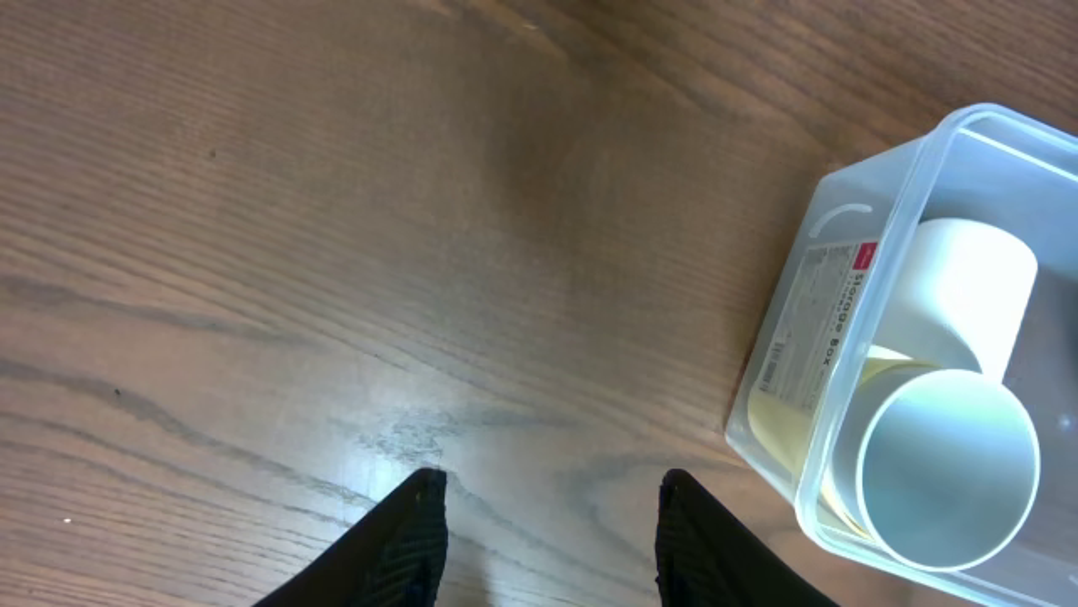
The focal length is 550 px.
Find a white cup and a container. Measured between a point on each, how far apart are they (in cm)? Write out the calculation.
White cup: at (937, 452), depth ≈ 22.0 cm
Container: at (986, 171), depth ≈ 23.0 cm
Difference in the image plane ≈ 12.0 cm
Depth difference = 23.0 − 22.0 = 1.0 cm
Total distance = √(difference in the image plane² + depth difference²) = √(12.0² + 1.0²) = 12.0 cm
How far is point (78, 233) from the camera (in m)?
0.265
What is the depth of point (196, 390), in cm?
27.7
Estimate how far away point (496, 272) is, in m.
0.289
